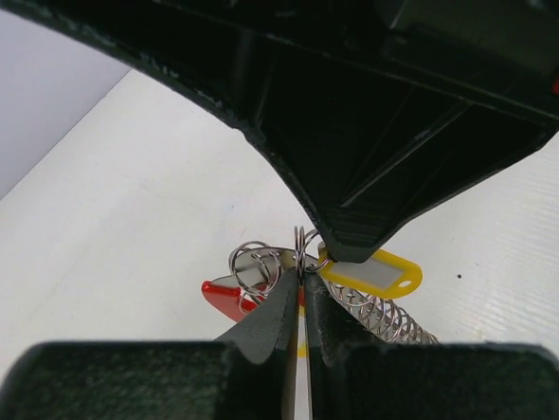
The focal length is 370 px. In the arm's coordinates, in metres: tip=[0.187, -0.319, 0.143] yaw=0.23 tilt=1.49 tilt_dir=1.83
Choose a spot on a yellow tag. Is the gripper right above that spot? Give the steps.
Yellow tag: pixel (386, 275)
Going straight down, the gripper lands at: (373, 362)
Offset right in the image ≈ 0.031 m
Offset up in the image ≈ 0.005 m
Image right, in the arm's axes = (cos(yaw), sin(yaw)) = (cos(0.23), sin(0.23)) = (0.974, 0.228)
Image up, in the arm's axes = (-sin(yaw), cos(yaw)) = (-0.228, 0.974)
Move = offset right × image right + offset up × image up = 0.031 × (0.974, 0.228) + 0.005 × (-0.228, 0.974) = (0.029, 0.012) m
New position = tip + move = (0.187, -0.319) + (0.029, 0.012) = (0.216, -0.307) m
Length of the move = √(0.029² + 0.012²) = 0.031 m
Lined up (within 0.02 m)? 0.031 ≥ 0.02, so no
